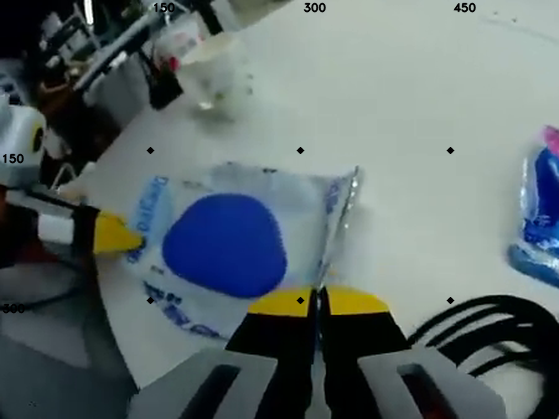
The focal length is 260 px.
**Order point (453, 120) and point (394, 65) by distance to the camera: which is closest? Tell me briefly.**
Out of point (453, 120) and point (394, 65), closest to the camera is point (453, 120).

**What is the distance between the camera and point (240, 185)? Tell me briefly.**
The distance between the lens and point (240, 185) is 8.2in.

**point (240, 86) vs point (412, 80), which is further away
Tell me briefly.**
Comparing point (240, 86) with point (412, 80), the object at greater depth is point (240, 86).

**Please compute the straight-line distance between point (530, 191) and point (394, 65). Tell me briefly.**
Going straight from point (530, 191) to point (394, 65) covers 7.5in.

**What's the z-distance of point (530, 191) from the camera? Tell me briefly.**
Measured from the camera, point (530, 191) is 3.7in away.

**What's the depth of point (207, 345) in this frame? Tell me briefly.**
Seen from the camera, point (207, 345) lies at a depth of 6.0in.

